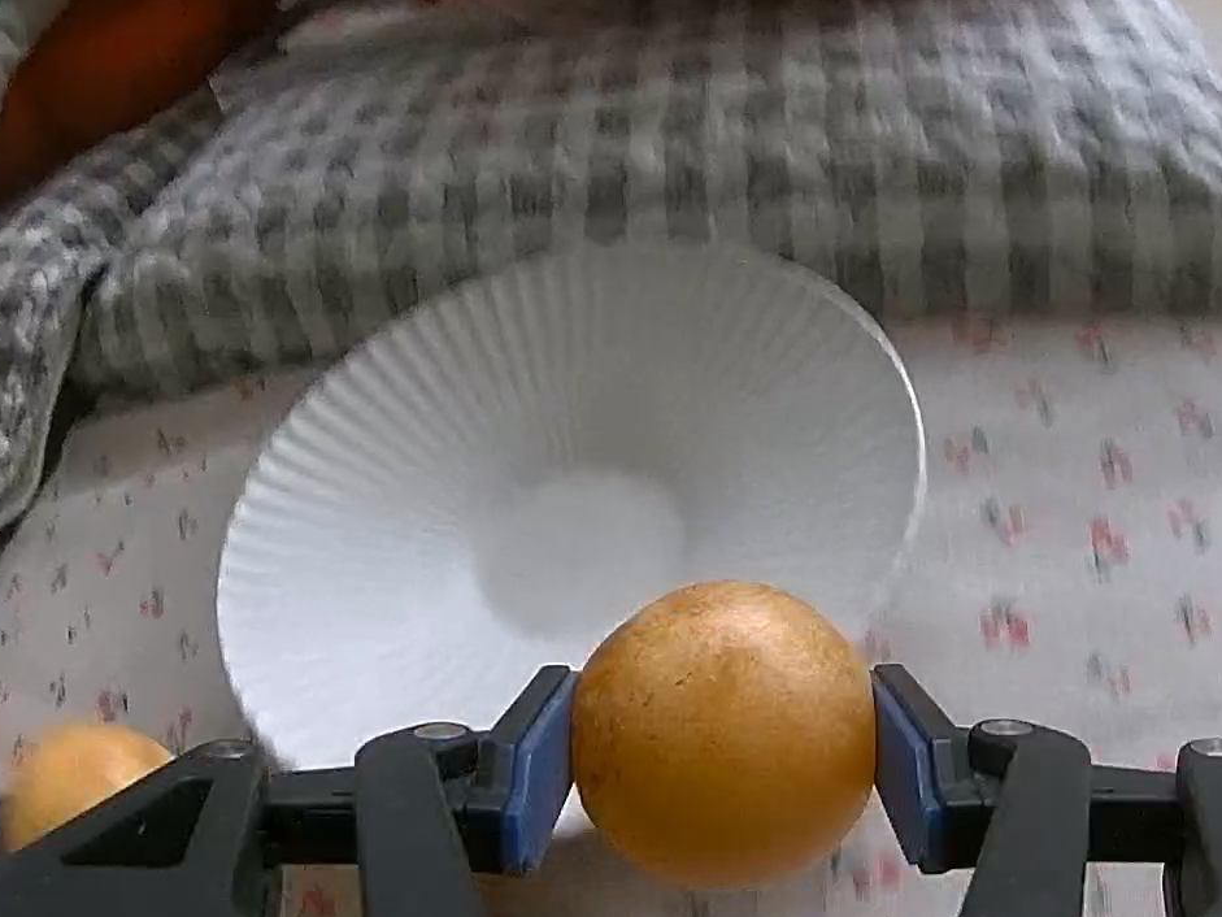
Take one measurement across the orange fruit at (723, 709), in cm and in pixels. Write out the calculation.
Physical span ≈ 4.4 cm
Endpoints: (723, 581), (723, 889)
Apparent span = 889 - 581 = 308 px
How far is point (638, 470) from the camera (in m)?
0.309
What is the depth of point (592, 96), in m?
0.375
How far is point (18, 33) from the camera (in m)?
0.422
